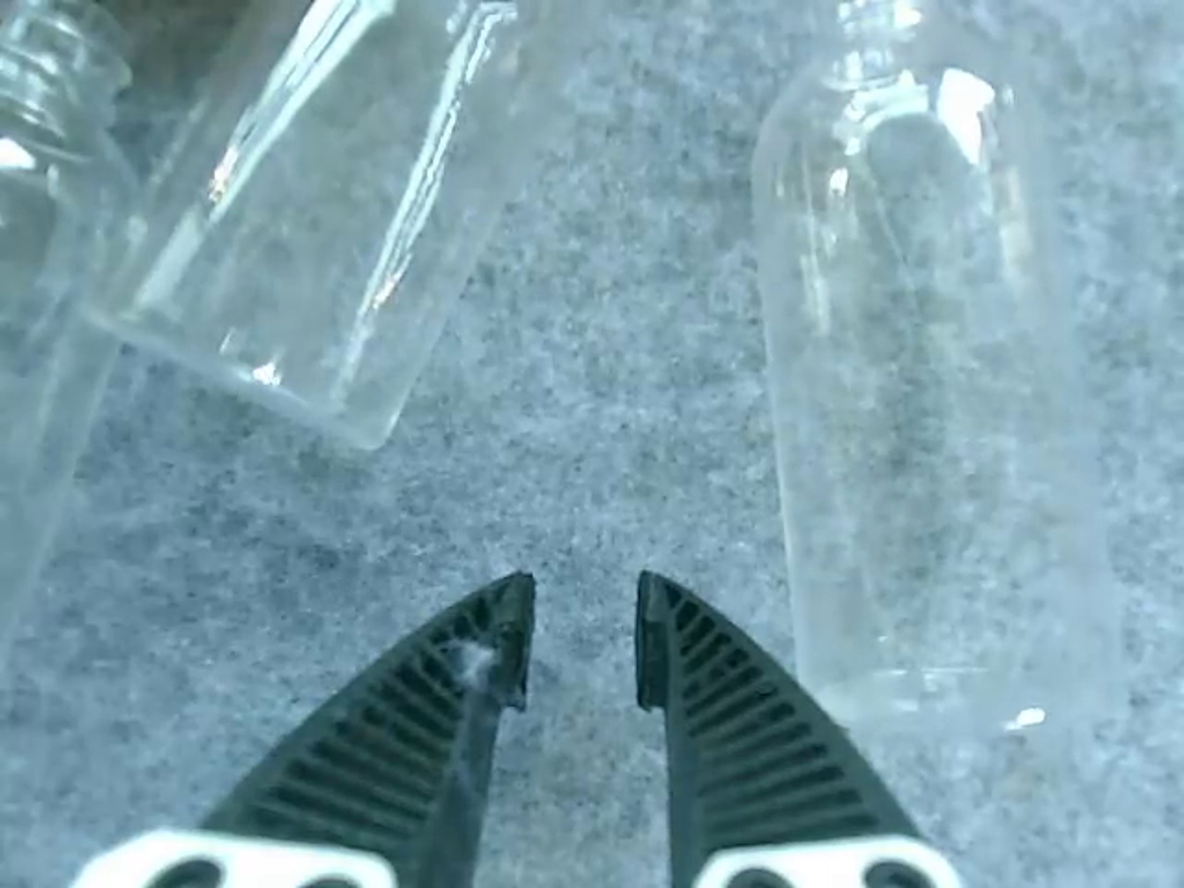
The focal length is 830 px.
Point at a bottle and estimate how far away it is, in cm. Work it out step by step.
Location: (955, 609)
Endpoints: (769, 381), (1073, 351)
Apparent size = sqrt((1073 - 769)^2 + (381 - 351)^2) = 305 px
Actual size ≈ 5.3 cm
Distance = focal length * actual size / apparent size = 830 * 5.3 / 305 = 14.4 cm
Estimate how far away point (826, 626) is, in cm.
13.6
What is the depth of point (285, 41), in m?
0.140
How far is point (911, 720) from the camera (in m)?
0.136
